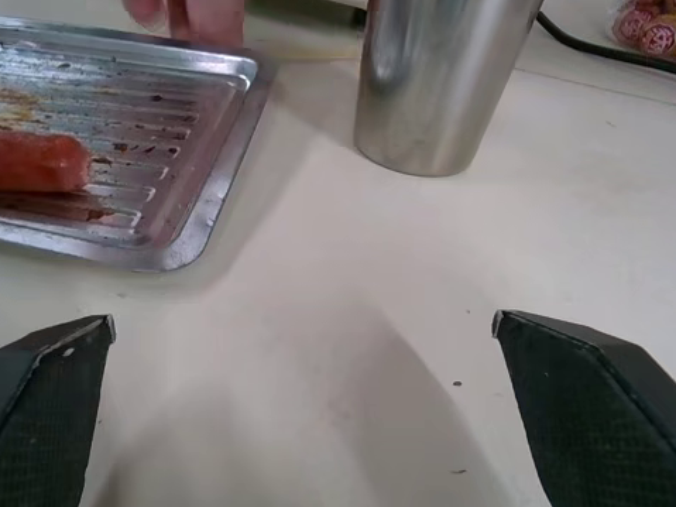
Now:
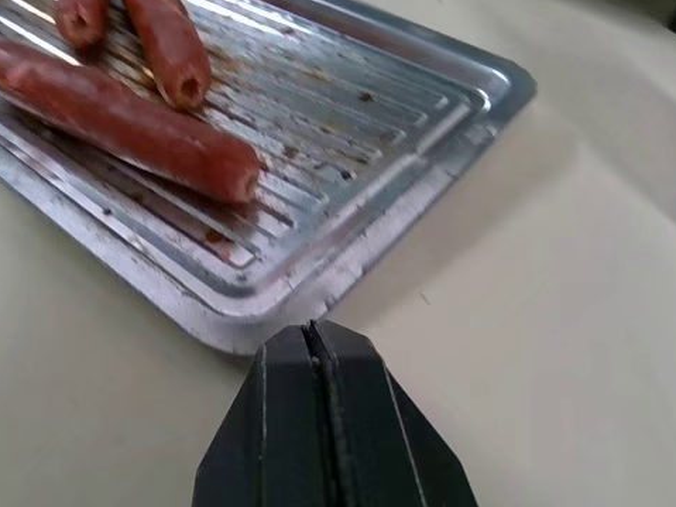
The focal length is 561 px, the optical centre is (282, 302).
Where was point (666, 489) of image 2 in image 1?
[363, 311]
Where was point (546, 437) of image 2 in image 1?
[278, 299]
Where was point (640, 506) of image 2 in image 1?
[346, 324]
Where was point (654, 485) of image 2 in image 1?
[355, 311]
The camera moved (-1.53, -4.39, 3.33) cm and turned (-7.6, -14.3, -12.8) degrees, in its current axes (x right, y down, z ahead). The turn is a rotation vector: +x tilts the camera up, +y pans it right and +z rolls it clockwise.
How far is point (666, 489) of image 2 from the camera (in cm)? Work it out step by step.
In image 1: (363, 311)
Lens distortion: too large to triangulate
Estimated depth ≈ 10.7 cm
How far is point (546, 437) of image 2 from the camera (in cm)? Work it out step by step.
In image 1: (278, 299)
Lens distortion: small
With the camera's turn undone = (278, 299) rotated by (7.6, 14.3, 12.8) degrees = (430, 238)
Parallax in y = 238 − 437 = -199 px
Pixels from centre = 238 − 302 = -64 px
Depth = (focal length × move down − pixels from centre × move ahead) / parallax = (561 × (-4.39) − (-64) × 3.33) / (-199) = (-2462.79 − (-213.12)) / (-199) = -2249.67 / (-199) = 11.3 cm
